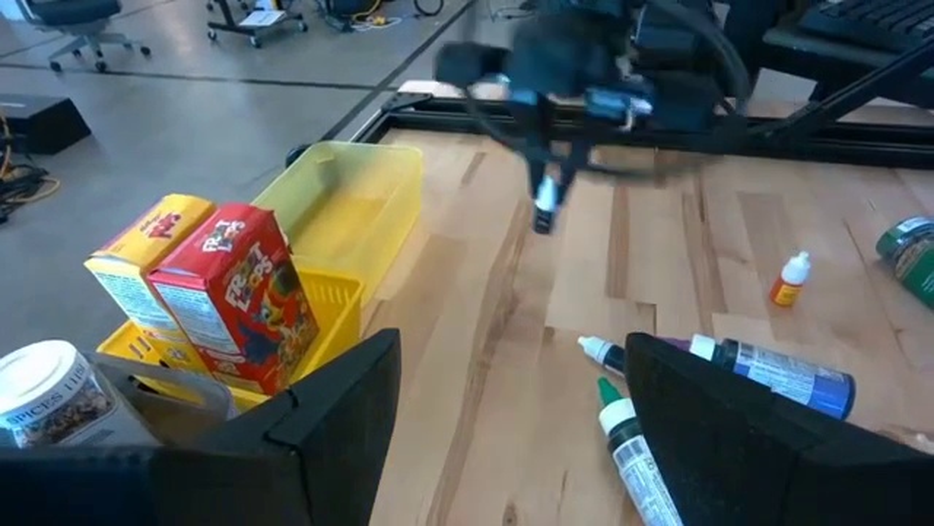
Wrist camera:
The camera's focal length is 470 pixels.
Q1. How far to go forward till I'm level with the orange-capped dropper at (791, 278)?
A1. Close to 25.1 centimeters.

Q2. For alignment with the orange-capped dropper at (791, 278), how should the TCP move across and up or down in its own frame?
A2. Move 24.3 centimeters right and 8.0 centimeters down.

